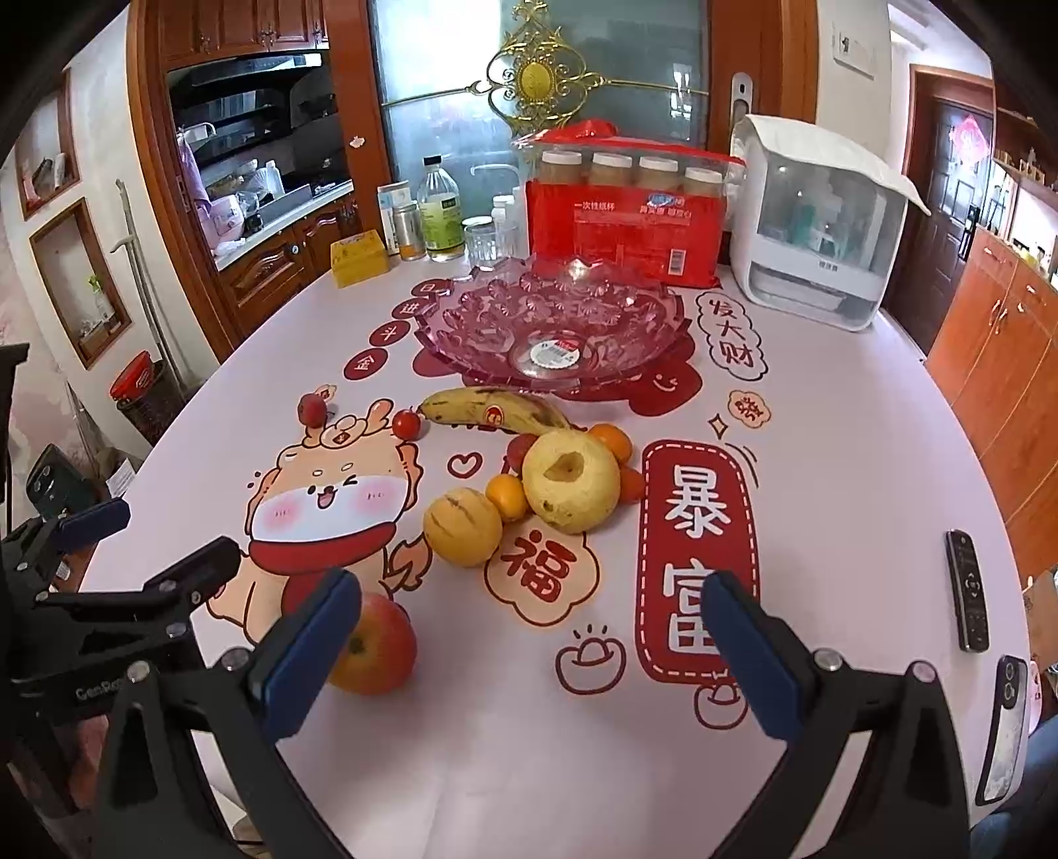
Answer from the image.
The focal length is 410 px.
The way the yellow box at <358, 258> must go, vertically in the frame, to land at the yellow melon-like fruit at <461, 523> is down.
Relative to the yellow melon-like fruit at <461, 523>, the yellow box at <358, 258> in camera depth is farther.
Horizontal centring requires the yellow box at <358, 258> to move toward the right.
